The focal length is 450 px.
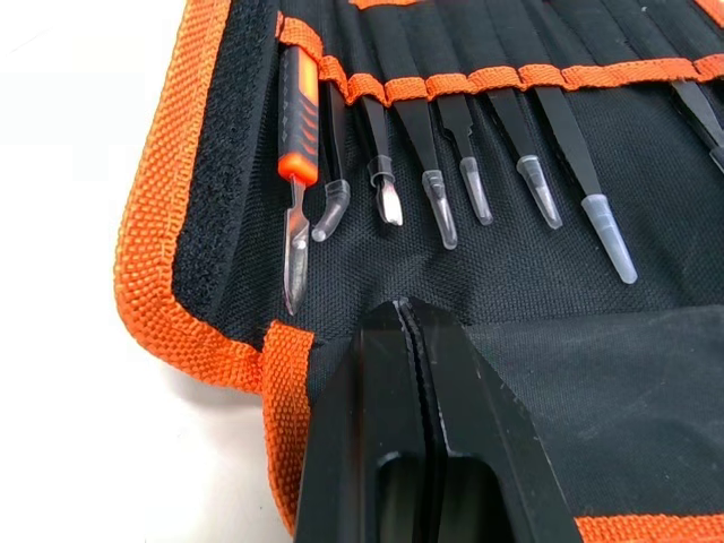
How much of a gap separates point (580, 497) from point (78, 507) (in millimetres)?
96

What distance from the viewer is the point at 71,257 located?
12.1cm

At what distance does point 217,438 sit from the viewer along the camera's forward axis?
9.4 cm

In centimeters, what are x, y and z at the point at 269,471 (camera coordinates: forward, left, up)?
(7.8, 1.6, -3.5)

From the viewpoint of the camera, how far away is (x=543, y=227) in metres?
0.11

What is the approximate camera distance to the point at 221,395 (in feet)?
0.32

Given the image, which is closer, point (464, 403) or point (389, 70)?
point (464, 403)

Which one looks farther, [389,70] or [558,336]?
[389,70]

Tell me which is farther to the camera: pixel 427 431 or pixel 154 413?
pixel 154 413

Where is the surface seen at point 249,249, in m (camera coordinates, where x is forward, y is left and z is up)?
(0.099, 0.025, 0.005)

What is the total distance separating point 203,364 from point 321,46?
0.09 metres

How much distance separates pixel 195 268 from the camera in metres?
0.08

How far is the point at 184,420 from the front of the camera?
0.315 feet

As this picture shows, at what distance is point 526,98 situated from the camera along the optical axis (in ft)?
0.44

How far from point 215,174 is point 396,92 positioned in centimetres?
6.6

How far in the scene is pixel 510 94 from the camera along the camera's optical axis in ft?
0.44

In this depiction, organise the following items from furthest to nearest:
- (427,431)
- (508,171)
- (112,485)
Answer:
(508,171) > (112,485) > (427,431)

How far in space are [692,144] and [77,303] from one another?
174mm

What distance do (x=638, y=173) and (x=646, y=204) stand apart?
1.0 cm

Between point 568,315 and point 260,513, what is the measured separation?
79 millimetres

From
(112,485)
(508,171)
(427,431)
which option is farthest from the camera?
(508,171)

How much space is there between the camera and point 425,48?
0.14 metres

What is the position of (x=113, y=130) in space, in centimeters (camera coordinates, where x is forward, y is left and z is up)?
(14.9, 8.3, 4.7)
